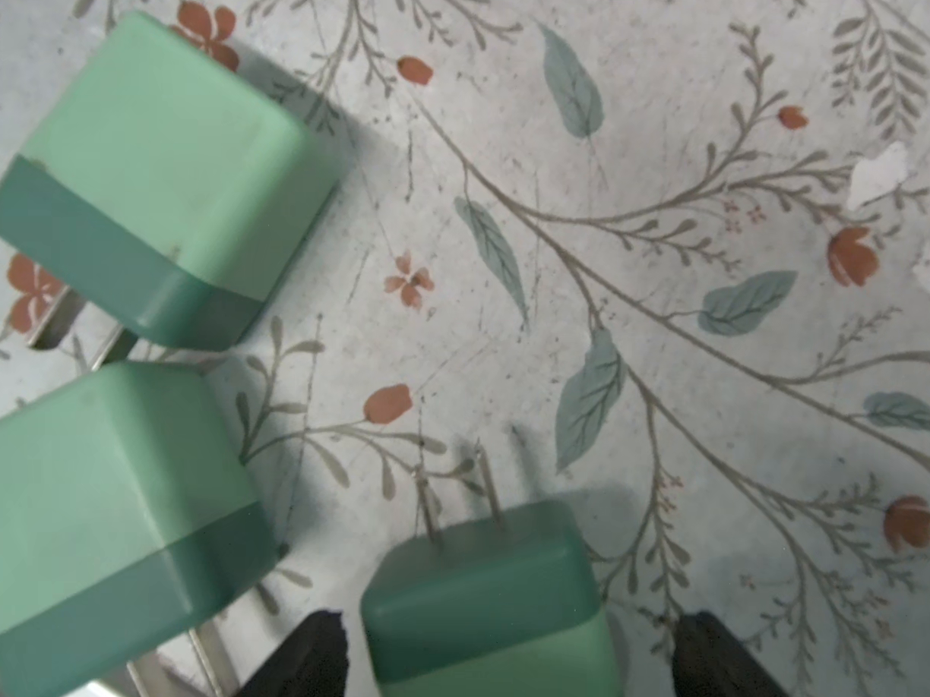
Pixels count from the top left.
<question>How far should I advance the hand so its fingertips are level with the floral table cover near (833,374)?</question>
<answer>1.6 inches</answer>
<question>How far is the mint green plug from the end of the gripper fingers?</question>
<answer>0.5 inches</answer>
<question>Compute the lateral displacement of the floral table cover from the center of the fingertips.</question>
<answer>right 2.8 inches</answer>
